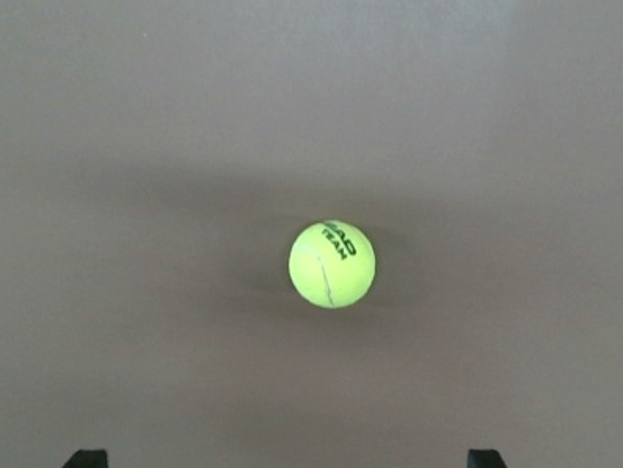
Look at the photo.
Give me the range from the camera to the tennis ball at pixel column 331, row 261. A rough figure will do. 17 inches.
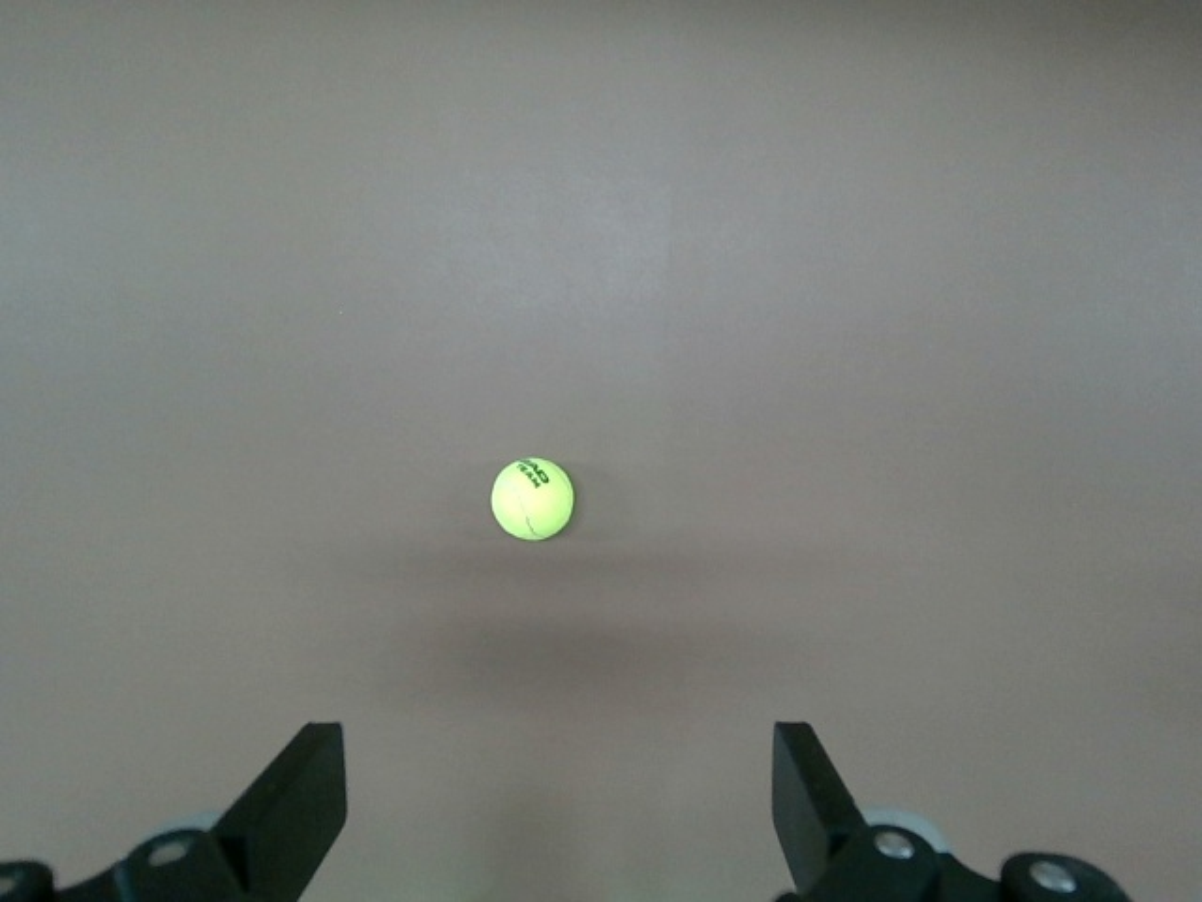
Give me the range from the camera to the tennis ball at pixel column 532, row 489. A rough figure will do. 22 inches.
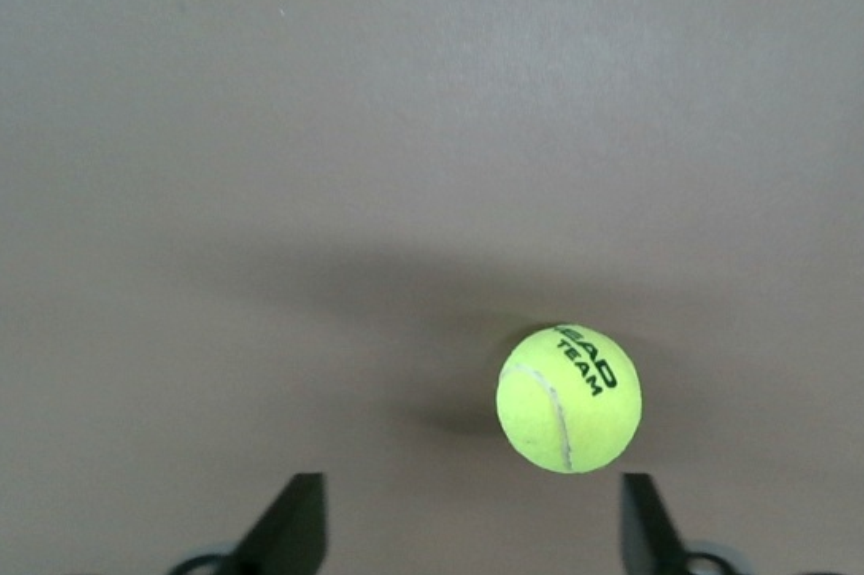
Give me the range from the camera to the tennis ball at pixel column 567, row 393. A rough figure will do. 10 inches.
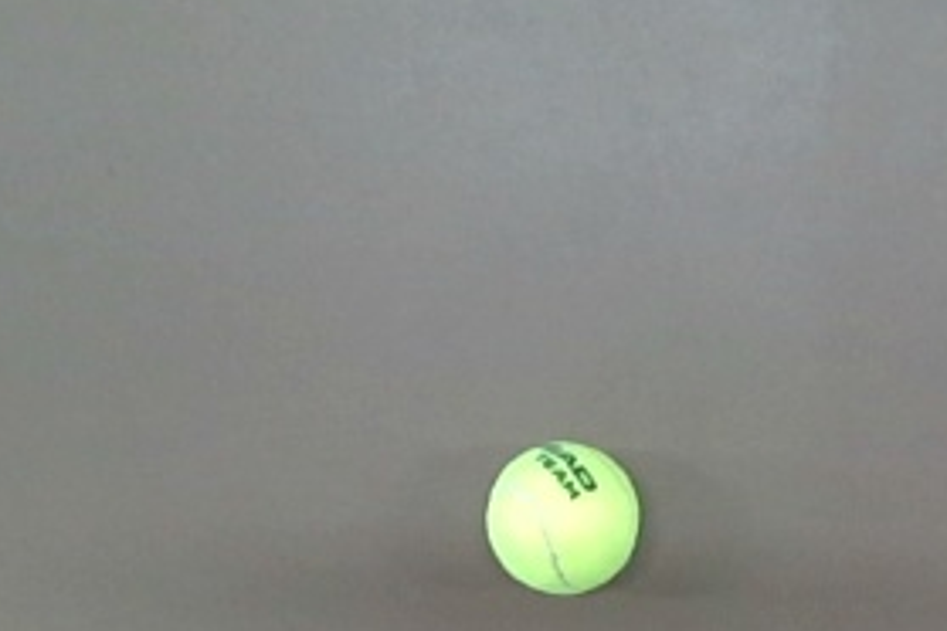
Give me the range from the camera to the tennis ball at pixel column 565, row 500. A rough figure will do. 22 inches.
